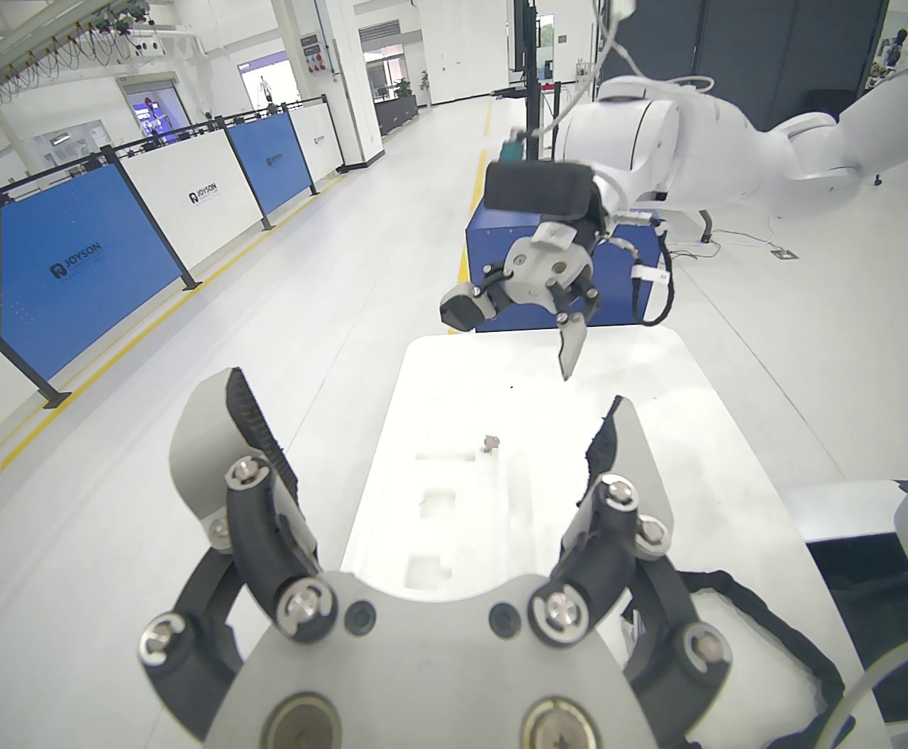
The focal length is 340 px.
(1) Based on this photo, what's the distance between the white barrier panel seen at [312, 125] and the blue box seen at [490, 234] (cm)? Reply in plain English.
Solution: They're about 543.8 centimetres apart.
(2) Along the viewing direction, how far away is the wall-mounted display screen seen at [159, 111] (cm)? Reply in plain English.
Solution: It's about 493.3 centimetres away.
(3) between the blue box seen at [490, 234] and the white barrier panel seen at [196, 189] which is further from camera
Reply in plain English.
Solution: The more distant is the white barrier panel.
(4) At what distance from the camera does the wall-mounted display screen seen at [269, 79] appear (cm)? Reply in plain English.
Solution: 531.3 centimetres or so.
